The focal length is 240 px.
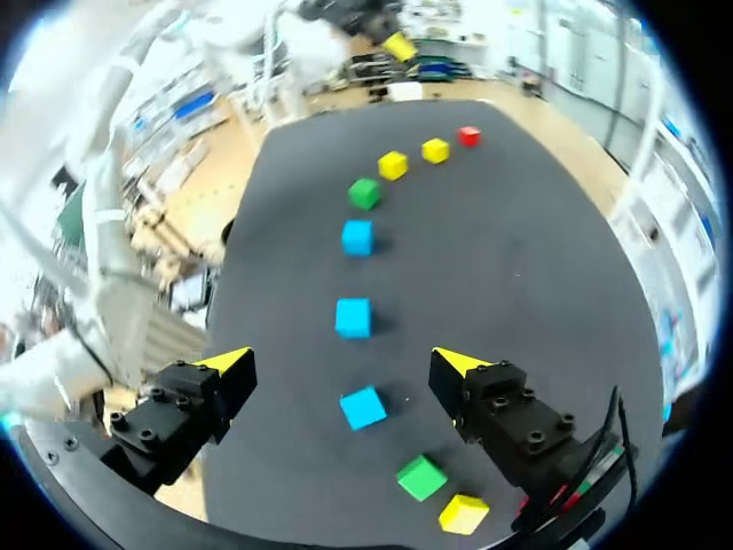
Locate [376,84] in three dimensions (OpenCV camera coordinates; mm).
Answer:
(371, -2643, 2766)

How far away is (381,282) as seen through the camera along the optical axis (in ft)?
0.889

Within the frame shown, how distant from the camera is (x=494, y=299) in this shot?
233mm

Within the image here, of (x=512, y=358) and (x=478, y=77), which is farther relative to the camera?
(x=478, y=77)

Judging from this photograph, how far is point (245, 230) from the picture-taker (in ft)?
1.196

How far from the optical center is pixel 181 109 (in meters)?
2.678

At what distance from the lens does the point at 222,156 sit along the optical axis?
232.6 cm

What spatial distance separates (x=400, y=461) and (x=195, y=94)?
4633 mm

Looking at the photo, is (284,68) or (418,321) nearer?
(418,321)

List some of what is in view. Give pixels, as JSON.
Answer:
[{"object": "green cube", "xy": [422, 477]}]

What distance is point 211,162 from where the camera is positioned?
2329 mm

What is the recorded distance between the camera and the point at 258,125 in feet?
8.489

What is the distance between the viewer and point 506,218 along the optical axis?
0.290 m

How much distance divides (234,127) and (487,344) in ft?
12.806

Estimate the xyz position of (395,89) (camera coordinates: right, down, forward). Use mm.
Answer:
(462, -1815, 1972)

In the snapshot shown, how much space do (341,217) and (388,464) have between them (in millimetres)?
309

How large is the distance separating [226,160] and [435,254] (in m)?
2.681

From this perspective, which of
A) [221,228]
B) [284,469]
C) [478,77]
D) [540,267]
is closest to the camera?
[284,469]
